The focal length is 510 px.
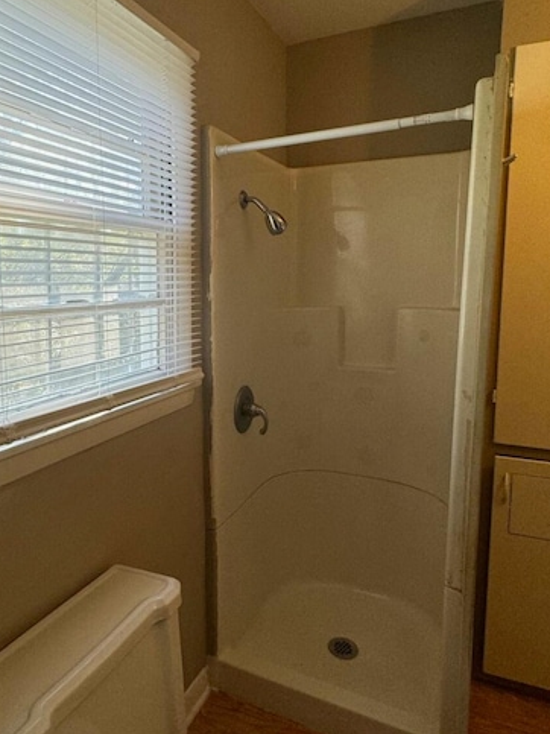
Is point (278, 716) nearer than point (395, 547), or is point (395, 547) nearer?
point (278, 716)

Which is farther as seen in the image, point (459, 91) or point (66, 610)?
point (459, 91)

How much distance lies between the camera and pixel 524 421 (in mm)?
1938

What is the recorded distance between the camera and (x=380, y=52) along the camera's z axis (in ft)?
7.37

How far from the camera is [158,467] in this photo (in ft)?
4.93

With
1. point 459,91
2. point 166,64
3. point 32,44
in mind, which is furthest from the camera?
point 459,91

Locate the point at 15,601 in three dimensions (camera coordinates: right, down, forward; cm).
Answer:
(-53, 47, 102)

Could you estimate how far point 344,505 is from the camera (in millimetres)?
2433

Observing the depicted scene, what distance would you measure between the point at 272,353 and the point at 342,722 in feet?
4.23

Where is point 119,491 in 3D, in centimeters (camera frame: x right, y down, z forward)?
(-41, 32, 132)

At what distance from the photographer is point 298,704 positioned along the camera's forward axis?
1.81 metres

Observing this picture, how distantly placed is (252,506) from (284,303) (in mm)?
888

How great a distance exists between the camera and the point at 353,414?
238cm

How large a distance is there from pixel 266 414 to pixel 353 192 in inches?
41.3

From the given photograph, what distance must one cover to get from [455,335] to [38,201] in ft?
5.50

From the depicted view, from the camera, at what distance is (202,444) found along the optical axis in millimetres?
1760

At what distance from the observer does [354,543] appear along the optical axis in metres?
2.43

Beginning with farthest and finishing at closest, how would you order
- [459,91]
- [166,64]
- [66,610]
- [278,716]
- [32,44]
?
1. [459,91]
2. [278,716]
3. [166,64]
4. [66,610]
5. [32,44]

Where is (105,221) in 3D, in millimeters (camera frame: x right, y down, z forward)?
(-419, -361, 1189)

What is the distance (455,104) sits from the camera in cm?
220

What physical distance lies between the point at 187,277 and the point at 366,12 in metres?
1.45

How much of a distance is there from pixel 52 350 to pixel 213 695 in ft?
4.88
